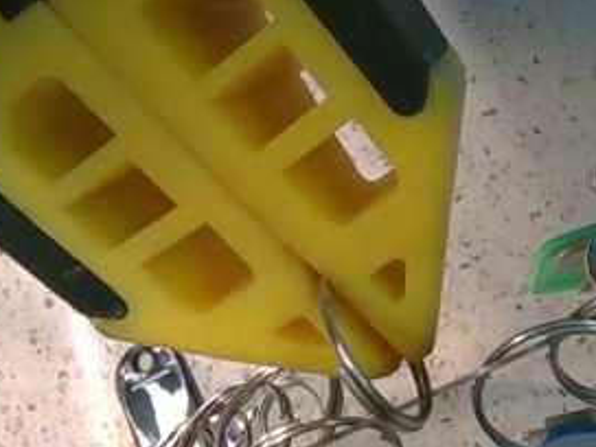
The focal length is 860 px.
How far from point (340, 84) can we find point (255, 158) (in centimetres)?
1.2

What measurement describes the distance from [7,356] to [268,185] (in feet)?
0.683

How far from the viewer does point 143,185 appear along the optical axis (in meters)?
0.098

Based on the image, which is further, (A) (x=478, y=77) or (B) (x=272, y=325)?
(A) (x=478, y=77)

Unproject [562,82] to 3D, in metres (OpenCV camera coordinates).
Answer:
(0.080, -0.043, 0.260)

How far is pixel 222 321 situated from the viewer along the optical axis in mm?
102

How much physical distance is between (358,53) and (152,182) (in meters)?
0.029

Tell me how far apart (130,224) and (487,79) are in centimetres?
19.0

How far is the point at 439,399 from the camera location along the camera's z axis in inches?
9.53

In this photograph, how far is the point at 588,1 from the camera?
266 millimetres

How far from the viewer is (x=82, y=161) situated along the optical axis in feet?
0.311

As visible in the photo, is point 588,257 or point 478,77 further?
point 478,77

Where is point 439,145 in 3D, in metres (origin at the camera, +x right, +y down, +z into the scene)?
(0.015, -0.008, 0.090)

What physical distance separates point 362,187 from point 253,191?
0.044ft

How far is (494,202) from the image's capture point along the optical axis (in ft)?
0.835

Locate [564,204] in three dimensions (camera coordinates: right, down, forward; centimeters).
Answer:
(7.7, -0.5, 25.0)

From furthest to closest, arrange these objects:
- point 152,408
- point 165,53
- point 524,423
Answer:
point 152,408, point 524,423, point 165,53

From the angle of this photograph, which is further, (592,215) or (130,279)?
(592,215)

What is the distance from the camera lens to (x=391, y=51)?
0.084 metres

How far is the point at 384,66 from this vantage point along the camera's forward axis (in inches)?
3.35

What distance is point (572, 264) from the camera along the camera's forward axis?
24.0cm

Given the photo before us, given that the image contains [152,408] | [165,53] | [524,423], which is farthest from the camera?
[152,408]
